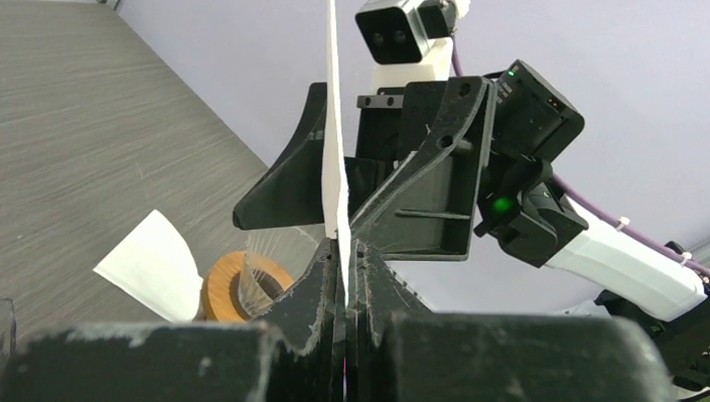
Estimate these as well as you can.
Which is the more distant of the point at [68, 121] and the point at [289, 14]?
(A) the point at [68, 121]
(B) the point at [289, 14]

(B)

For the log: distance between the point at [469, 201] and the point at [295, 354]?
(A) 4.4cm
(B) 20.9cm
(C) 9.6cm
(D) 45.4cm

(B)

Which of the point at [568, 197] and the point at [295, 354] is the camera farther from?
(A) the point at [568, 197]
(B) the point at [295, 354]

(A)

More than 7cm between the camera and the point at [386, 283]?
(A) Yes
(B) No

(A)

Okay, the point at [469, 201] versus the point at [541, 246]: which one's closer to the camera?
(A) the point at [469, 201]
(B) the point at [541, 246]

(A)

